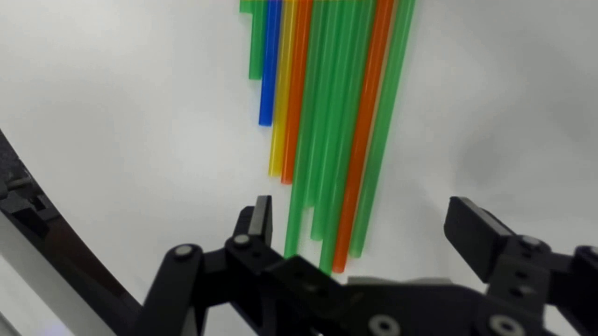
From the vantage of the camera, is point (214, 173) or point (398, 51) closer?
point (398, 51)

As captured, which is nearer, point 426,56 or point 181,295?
point 181,295

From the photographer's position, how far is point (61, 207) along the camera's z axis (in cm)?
28.6

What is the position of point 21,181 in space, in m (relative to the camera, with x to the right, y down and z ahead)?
(-0.310, 0.016, 0.364)

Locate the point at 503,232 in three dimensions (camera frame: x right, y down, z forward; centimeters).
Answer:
(7.8, 2.4, 12.0)

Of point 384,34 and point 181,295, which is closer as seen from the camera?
point 181,295

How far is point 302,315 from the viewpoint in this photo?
7.9 cm

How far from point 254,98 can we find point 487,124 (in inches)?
4.85

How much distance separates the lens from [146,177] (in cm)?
23.9

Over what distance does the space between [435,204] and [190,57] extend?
0.17 meters

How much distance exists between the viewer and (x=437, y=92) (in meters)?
0.16

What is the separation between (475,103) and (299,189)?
0.335 feet

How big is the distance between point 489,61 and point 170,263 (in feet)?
0.51

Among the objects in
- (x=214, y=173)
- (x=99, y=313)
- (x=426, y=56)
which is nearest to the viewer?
(x=426, y=56)

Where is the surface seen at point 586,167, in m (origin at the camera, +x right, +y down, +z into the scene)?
(0.130, 0.000, 0.143)

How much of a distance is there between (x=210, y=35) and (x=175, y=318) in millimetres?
162

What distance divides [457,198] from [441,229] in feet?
0.10

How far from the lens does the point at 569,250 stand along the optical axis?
15.4 centimetres

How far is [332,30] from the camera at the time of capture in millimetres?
161

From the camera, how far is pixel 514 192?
155mm

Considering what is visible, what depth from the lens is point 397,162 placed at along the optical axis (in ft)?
0.56

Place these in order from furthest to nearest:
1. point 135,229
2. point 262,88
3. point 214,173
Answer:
point 135,229 > point 214,173 > point 262,88

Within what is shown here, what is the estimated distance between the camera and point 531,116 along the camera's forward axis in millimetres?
145
